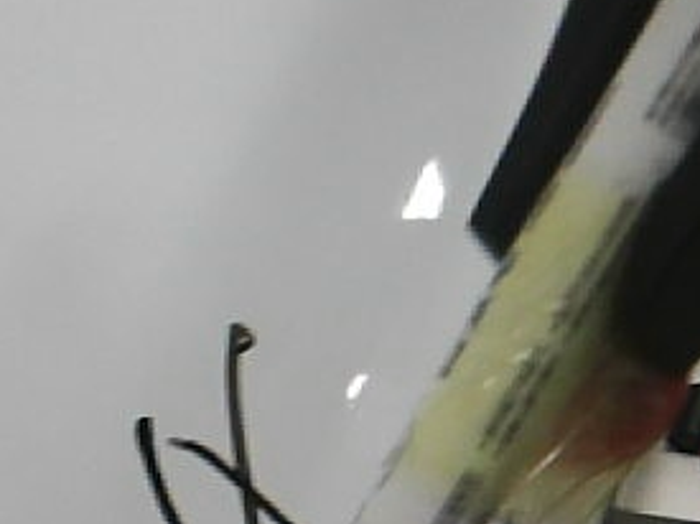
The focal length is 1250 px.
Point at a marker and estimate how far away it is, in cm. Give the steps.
Location: (505, 390)
Edge pixels: (496, 272), (602, 333)
Size in pixels = √((602 − 496)² + (333 − 272)²) = 122 px
Real size ≈ 1.6 cm
Distance = focal length × real size ÷ size in pixels = 1250 × 1.6 ÷ 122 = 16.4 cm
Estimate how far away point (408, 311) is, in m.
0.379
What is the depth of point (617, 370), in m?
0.167
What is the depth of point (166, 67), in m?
0.384
